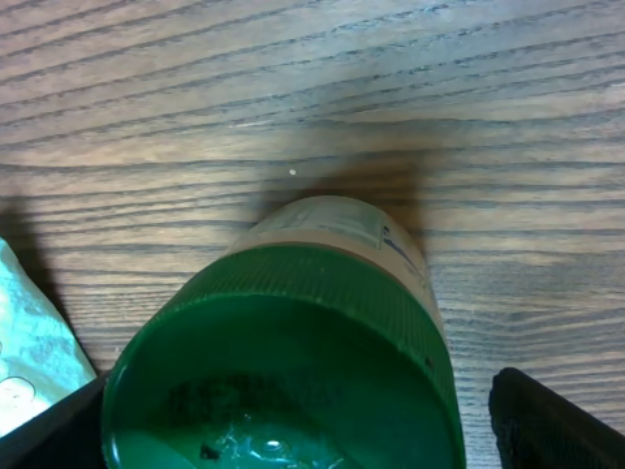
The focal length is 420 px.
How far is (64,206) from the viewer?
0.164m

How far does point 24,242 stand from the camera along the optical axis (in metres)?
0.171

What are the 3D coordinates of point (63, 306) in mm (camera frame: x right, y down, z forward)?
(-101, 29, 176)

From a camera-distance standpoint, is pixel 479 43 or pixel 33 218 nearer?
pixel 479 43

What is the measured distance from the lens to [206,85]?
143mm

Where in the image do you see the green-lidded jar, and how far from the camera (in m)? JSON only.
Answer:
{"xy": [284, 371], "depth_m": 0.067}

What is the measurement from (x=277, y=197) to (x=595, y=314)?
0.382ft

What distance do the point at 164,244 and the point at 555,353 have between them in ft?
0.483

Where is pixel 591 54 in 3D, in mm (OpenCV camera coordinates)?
(83, -54, 121)

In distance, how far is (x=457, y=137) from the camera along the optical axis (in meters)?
0.133

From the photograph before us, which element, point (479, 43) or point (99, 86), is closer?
point (479, 43)

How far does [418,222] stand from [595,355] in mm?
79

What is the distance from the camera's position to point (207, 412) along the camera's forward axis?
0.232 feet

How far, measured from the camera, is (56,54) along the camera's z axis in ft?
0.489

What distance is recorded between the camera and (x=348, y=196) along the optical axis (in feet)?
0.471

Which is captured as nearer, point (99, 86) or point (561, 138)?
point (561, 138)

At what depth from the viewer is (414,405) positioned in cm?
6.6
